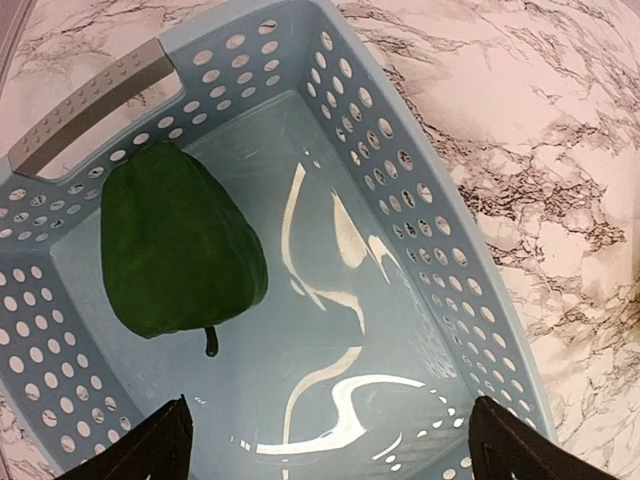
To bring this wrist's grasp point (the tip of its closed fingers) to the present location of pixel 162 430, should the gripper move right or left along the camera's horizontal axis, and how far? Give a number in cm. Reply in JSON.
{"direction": "left", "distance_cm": 4.6}

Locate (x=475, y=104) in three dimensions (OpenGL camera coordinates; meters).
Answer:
(0.104, 0.099, -0.206)

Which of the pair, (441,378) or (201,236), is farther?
(441,378)

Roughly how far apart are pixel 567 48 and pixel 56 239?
43.4 cm

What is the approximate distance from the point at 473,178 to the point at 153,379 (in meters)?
0.242

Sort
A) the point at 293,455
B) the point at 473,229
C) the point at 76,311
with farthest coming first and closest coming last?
1. the point at 293,455
2. the point at 76,311
3. the point at 473,229

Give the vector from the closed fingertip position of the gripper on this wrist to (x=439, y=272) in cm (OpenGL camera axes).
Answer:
(5.3, 4.1, -6.2)

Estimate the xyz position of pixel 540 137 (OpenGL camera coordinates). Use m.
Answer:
(0.164, 0.084, -0.214)

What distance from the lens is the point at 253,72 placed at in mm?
147

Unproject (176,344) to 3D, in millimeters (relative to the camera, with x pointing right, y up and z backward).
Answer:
(-89, -58, -181)

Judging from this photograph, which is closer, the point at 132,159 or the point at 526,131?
the point at 132,159

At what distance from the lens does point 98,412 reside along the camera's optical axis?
14.1 centimetres

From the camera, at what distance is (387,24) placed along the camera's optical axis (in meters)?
0.197

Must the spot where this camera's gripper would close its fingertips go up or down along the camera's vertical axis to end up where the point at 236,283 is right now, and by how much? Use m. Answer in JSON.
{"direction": "up", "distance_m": 0.039}

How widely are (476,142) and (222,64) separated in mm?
167

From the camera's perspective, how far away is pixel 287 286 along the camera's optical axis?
7.44 inches

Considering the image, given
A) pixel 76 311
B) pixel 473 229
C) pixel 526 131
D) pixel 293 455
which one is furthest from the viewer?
pixel 526 131

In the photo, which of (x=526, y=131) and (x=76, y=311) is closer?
(x=76, y=311)

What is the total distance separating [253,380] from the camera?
18.7cm

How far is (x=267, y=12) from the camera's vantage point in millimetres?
108

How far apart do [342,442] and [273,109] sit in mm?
212

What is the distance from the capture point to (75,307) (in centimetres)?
17.0

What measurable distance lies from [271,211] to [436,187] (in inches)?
3.92

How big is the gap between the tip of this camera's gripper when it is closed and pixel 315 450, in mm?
128

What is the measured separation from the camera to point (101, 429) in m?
0.135

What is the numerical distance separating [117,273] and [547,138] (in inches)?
11.45

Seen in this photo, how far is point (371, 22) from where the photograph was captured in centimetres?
19.5
